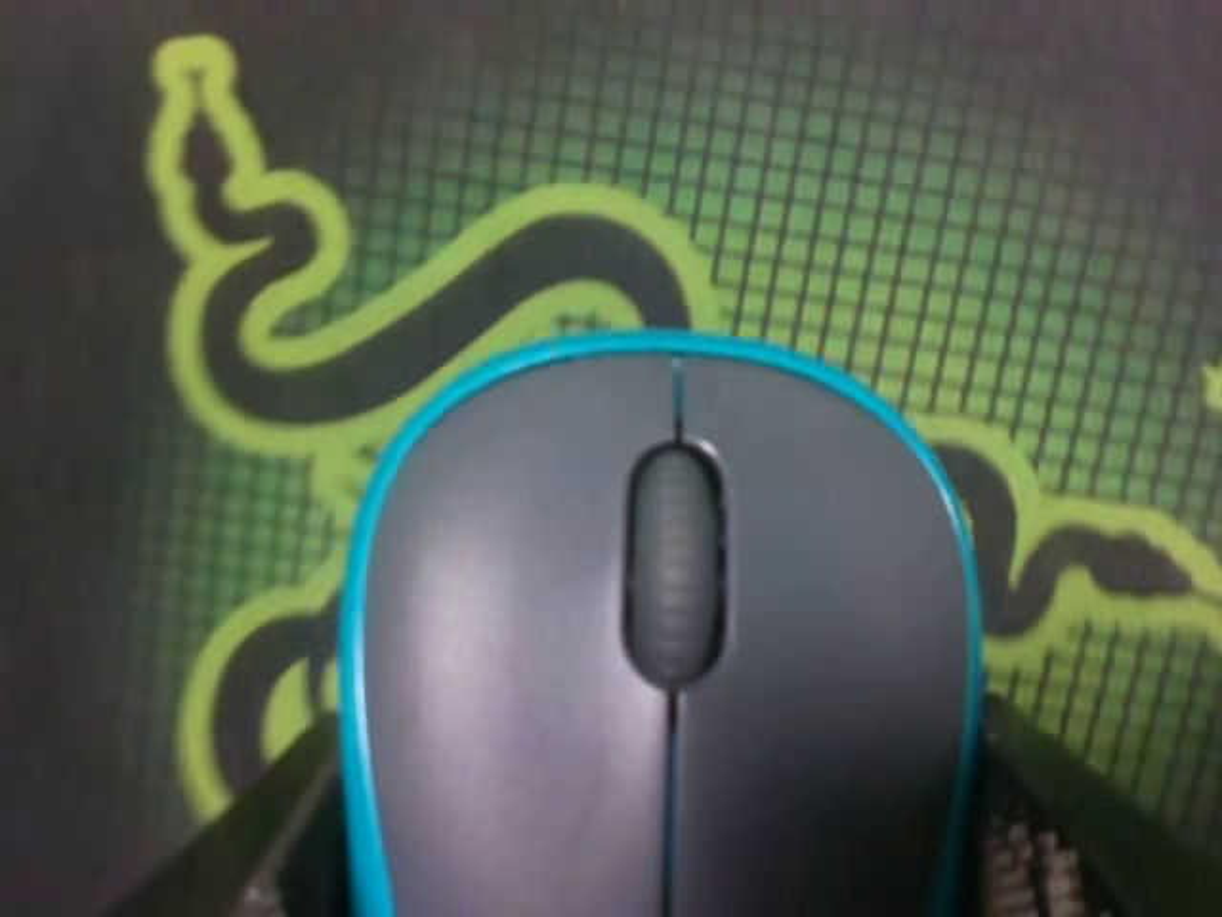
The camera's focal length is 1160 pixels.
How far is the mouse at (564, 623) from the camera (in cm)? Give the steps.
Real size ≈ 5.7 cm
Endpoints: (340, 623), (980, 623)
Size in the image = 980 − 340 = 640 px
Depth = focal length × real size / size in the image = 1160 × 5.7 / 640 = 10.3 cm
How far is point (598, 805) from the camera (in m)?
0.097
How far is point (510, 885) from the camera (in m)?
0.097
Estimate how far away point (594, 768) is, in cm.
9.8
